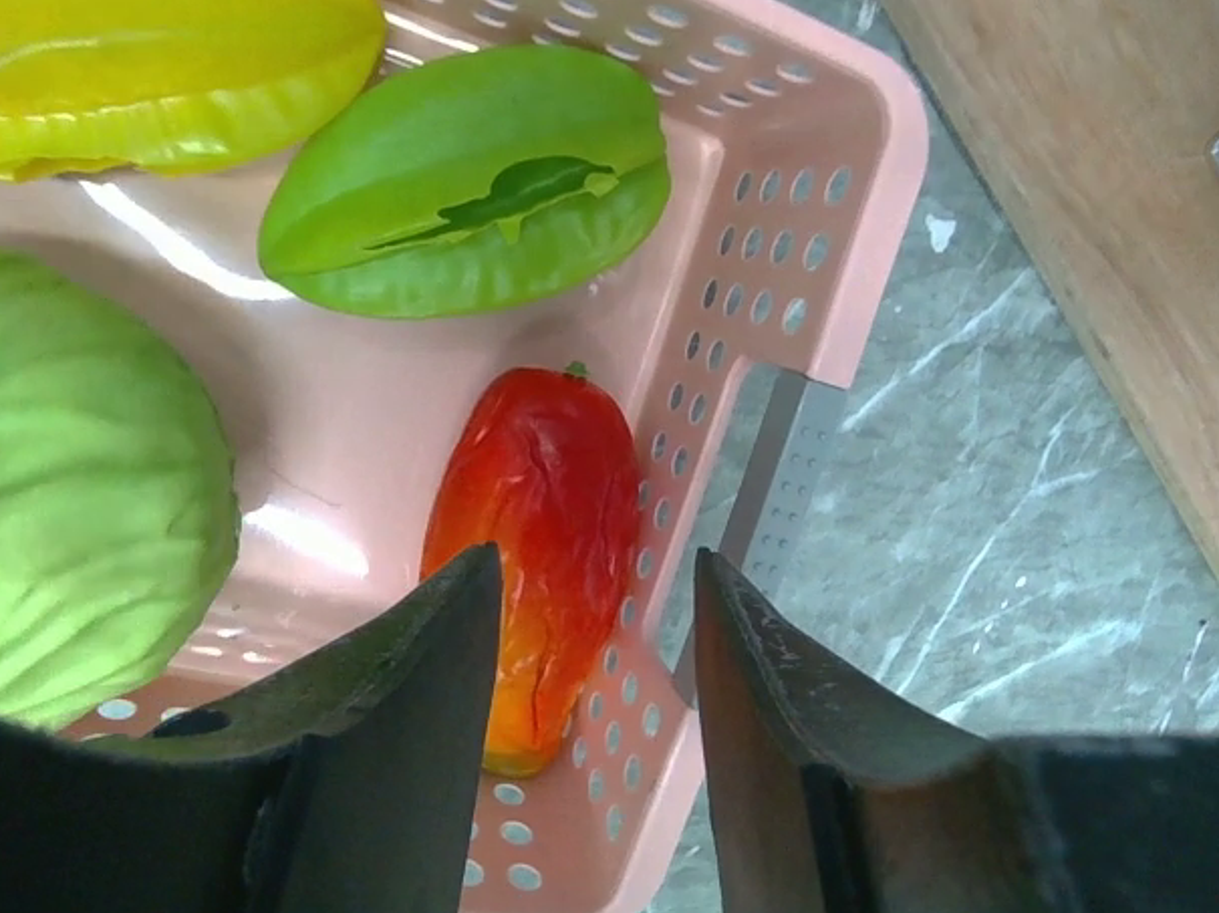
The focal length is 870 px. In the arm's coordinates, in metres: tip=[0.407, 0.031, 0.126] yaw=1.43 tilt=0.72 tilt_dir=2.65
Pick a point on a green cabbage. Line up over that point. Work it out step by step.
Green cabbage: at (9, 504)
Spot straight below the gripper: (525, 473)
Gap right in the picture: about -0.097 m
Gap up in the picture: about 0.008 m, ignoring height (the point only appears below the landing spot because of the viewpoint)
Picture right, in the arm's axes = (cos(yaw), sin(yaw)) = (cos(1.43), sin(1.43)) = (0.140, 0.990)
Picture up, in the arm's axes = (-sin(yaw), cos(yaw)) = (-0.990, 0.140)
Move = gap right * picture right + gap up * picture up = -0.097 * (0.140, 0.990) + 0.008 * (-0.990, 0.140) = (-0.022, -0.095) m
New position = tip + move = (0.407, 0.031) + (-0.022, -0.095) = (0.385, -0.064) m
Length of the move = sqrt((-0.022)^2 + (-0.095)^2) = 0.098 m
Lined up before the move (within 0.02 m)? 0.098 >= 0.02, so no
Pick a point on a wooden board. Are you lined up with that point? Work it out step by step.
Wooden board: at (1095, 75)
Spot straight below the gripper: (525, 473)
Gap right in the picture: about 0.179 m
Gap up in the picture: about 0.109 m
Picture right, in the arm's axes = (cos(yaw), sin(yaw)) = (cos(1.43), sin(1.43)) = (0.140, 0.990)
Picture up, in the arm's axes = (-sin(yaw), cos(yaw)) = (-0.990, 0.140)
Move = gap right * picture right + gap up * picture up = 0.179 * (0.140, 0.990) + 0.109 * (-0.990, 0.140) = (-0.083, 0.192) m
New position = tip + move = (0.407, 0.031) + (-0.083, 0.192) = (0.324, 0.223) m
Length of the move = sqrt((-0.083)^2 + 0.192^2) = 0.209 m
Lined up (within 0.02 m)? 0.209 >= 0.02, so no
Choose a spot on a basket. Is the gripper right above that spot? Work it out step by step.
Basket: at (750, 287)
Spot straight below the gripper: (525, 473)
Gap right in the picture: about 0.056 m
Gap up in the picture: about 0.045 m
Picture right, in the arm's axes = (cos(yaw), sin(yaw)) = (cos(1.43), sin(1.43)) = (0.140, 0.990)
Picture up, in the arm's axes = (-sin(yaw), cos(yaw)) = (-0.990, 0.140)
Move = gap right * picture right + gap up * picture up = 0.056 * (0.140, 0.990) + 0.045 * (-0.990, 0.140) = (-0.037, 0.062) m
New position = tip + move = (0.407, 0.031) + (-0.037, 0.062) = (0.370, 0.093) m
Length of the move = sqrt((-0.037)^2 + 0.062^2) = 0.072 m
Lined up (within 0.02 m)? 0.072 >= 0.02, so no
